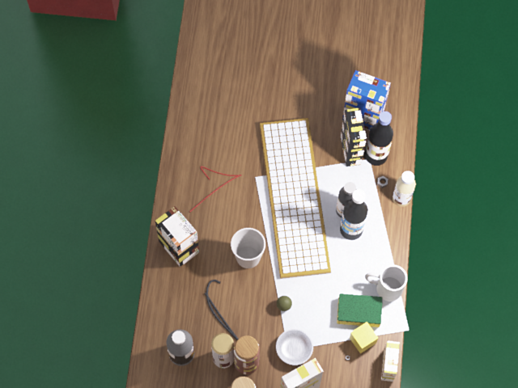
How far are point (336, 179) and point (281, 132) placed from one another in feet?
0.625

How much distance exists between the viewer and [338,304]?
3028mm

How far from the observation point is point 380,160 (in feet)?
10.421

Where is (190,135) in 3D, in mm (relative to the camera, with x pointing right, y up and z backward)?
(-181, 155, -3239)

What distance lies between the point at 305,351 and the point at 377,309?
0.206 metres

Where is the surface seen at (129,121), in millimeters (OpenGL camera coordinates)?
(-455, 254, -4287)

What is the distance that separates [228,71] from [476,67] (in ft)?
4.512

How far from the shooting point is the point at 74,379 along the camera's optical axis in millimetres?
3935

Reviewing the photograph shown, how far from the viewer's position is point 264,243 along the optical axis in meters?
3.020

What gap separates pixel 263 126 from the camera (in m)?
3.233

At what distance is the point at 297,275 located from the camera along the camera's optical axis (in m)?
3.077

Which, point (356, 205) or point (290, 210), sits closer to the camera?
point (356, 205)

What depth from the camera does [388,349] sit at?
294.2 cm

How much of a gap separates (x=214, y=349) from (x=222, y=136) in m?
0.632

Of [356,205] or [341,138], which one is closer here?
[356,205]

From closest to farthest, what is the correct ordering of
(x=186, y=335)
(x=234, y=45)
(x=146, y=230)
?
(x=186, y=335), (x=234, y=45), (x=146, y=230)

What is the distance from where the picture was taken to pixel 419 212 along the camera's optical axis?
416.4 centimetres
